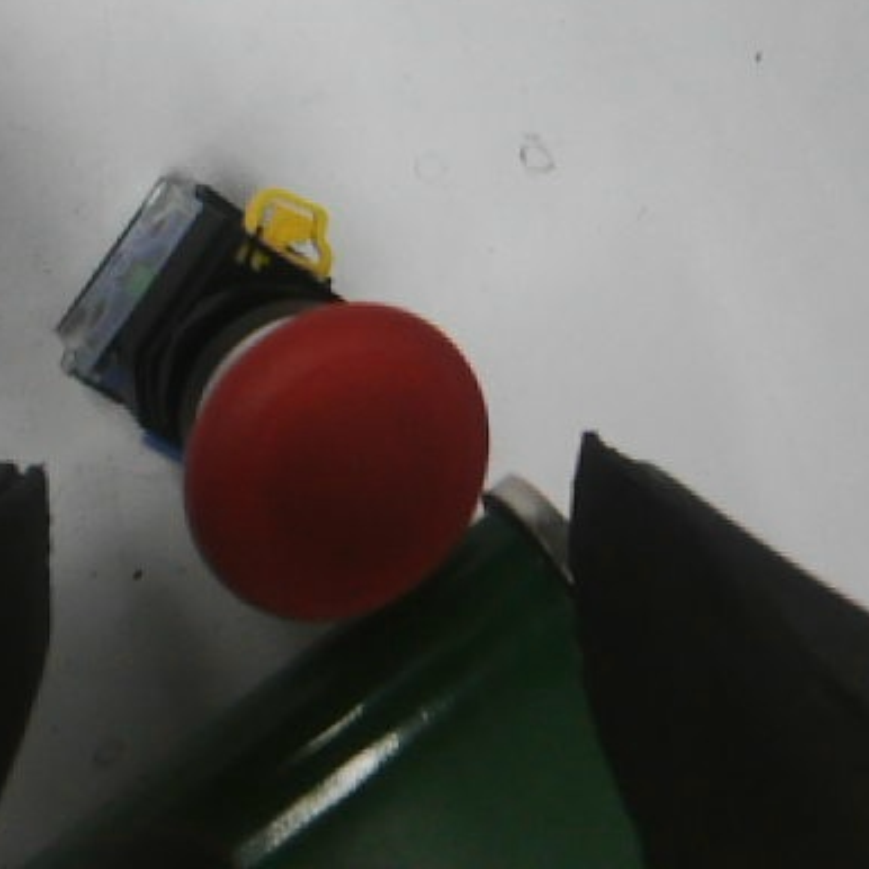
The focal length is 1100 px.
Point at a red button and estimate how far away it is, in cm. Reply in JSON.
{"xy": [341, 440], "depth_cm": 12.7}
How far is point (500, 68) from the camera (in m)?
0.21
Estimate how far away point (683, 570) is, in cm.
10.1
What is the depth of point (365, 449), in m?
0.13
